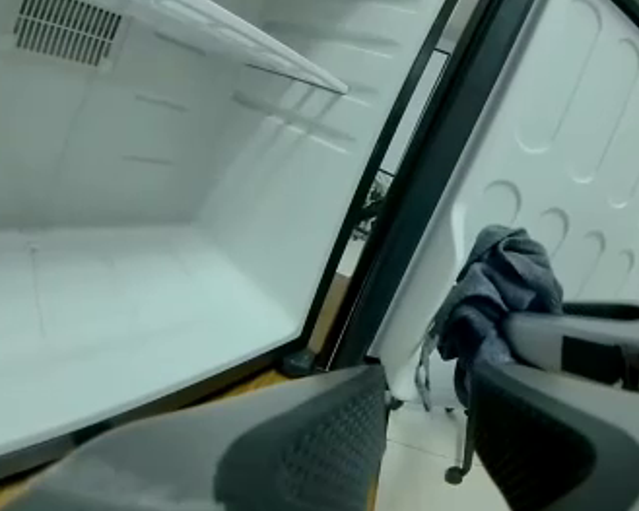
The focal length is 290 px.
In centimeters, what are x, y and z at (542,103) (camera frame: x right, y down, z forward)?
(16.6, -11.8, 16.2)

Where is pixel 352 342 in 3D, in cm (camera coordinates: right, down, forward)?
(2.6, 7.6, 25.4)

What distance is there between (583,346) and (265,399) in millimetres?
138

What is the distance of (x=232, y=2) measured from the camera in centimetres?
25.2

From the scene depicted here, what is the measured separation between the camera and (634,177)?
16.7 cm

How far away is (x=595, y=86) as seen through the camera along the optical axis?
0.14 metres

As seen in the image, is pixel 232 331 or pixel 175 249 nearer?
pixel 232 331

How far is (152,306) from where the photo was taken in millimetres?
243

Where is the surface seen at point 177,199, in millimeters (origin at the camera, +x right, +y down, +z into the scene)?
(-169, -62, 350)

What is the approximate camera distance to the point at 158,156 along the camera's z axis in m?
0.31

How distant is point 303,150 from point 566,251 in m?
0.26

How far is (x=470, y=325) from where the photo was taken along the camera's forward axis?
0.16 meters

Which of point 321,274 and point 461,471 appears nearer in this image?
point 321,274

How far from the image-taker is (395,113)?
200mm

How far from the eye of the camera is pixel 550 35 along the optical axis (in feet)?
0.45

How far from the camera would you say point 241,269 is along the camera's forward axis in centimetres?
31.0

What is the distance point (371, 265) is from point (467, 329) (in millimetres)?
87

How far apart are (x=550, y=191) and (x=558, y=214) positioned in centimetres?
2.5

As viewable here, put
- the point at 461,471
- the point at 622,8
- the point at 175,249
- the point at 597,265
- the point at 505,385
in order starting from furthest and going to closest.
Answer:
the point at 461,471 > the point at 175,249 > the point at 597,265 > the point at 622,8 > the point at 505,385

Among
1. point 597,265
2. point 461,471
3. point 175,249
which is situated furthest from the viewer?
point 461,471

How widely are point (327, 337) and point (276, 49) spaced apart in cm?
22.6

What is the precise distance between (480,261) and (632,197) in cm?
20.2

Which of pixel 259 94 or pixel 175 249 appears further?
pixel 175 249
